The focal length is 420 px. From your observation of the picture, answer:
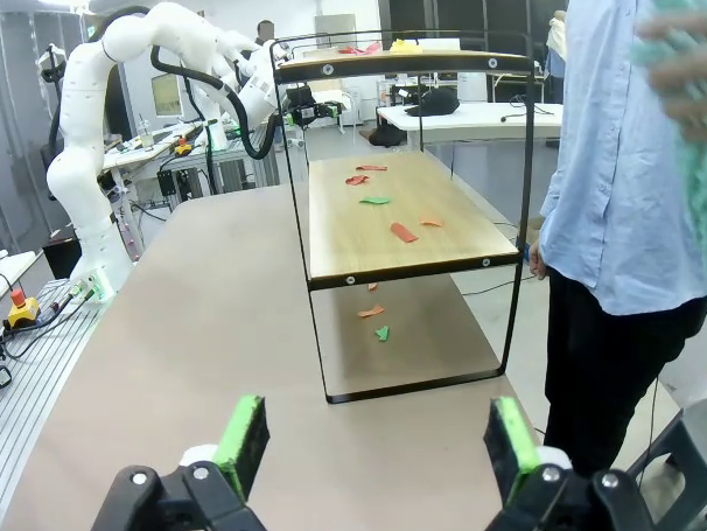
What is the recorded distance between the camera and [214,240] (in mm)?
867

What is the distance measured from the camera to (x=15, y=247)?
297.3 cm

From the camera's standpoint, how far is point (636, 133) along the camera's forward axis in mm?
441

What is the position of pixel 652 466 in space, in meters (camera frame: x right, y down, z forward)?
(0.979, 0.642, 1.013)

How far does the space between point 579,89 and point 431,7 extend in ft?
19.954

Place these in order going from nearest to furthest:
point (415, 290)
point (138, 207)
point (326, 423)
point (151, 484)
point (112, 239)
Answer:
point (151, 484) → point (326, 423) → point (415, 290) → point (112, 239) → point (138, 207)

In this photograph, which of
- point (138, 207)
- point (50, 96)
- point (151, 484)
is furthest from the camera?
point (50, 96)

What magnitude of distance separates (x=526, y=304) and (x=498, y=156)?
4.868 feet

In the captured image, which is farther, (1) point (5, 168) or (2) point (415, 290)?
(1) point (5, 168)

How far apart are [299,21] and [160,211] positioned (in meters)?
4.168

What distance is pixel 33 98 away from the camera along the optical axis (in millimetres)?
3126

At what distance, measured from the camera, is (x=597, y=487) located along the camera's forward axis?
0.267 feet

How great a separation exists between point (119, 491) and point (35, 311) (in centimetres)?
113.8

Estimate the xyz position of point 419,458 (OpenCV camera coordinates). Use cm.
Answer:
(6.4, 18.6, 37.6)

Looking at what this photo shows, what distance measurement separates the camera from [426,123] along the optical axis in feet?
5.800

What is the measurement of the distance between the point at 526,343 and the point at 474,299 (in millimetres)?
406

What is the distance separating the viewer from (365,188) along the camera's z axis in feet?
1.867

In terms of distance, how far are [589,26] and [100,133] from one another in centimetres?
103.0

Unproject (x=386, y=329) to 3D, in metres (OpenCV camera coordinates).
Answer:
(0.044, 0.085, 0.554)

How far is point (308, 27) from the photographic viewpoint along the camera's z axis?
530.3 centimetres

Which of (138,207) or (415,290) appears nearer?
(415,290)

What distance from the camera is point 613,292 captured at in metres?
0.532

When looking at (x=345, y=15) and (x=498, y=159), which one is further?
(x=345, y=15)
